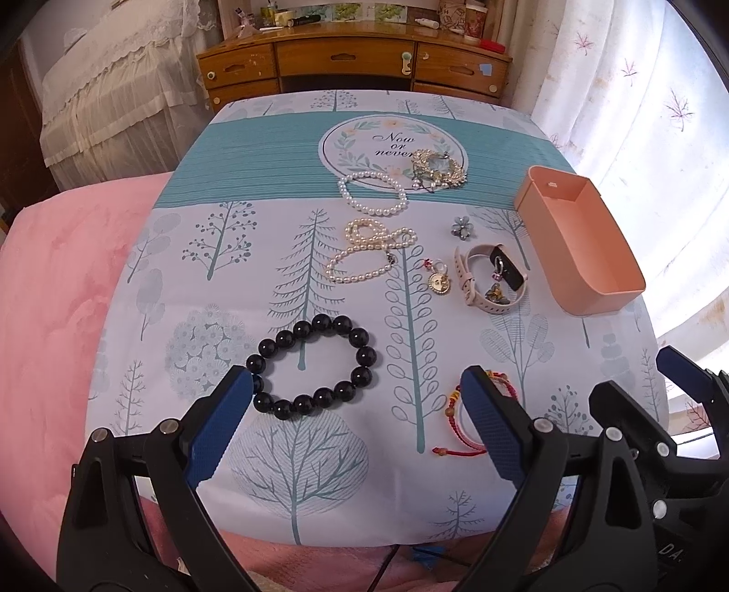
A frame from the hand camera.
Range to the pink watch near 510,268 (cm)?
22.6
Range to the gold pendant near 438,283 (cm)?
23.4
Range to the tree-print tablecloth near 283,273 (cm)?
24.5
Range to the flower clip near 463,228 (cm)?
25.9
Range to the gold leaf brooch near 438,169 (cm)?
32.5
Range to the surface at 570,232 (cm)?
27.4
